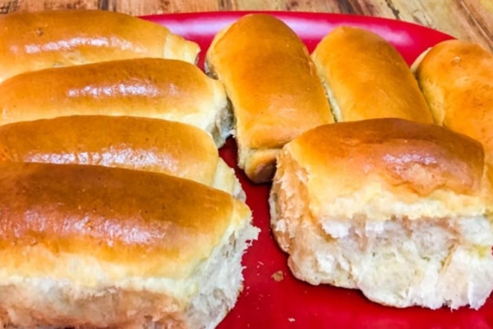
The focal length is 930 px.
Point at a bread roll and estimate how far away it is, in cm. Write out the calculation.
Location: (266, 89)
Endpoints: (254, 14), (270, 178)
Size in the image = √((270 − 254)² + (178 − 14)²) = 165 px
Physical size ≈ 8.5 cm
Depth = focal length × physical size / size in the image = 930 × 8.5 / 165 = 47.9 cm
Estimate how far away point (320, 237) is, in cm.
42.8
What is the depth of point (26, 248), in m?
0.392
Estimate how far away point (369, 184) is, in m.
0.418
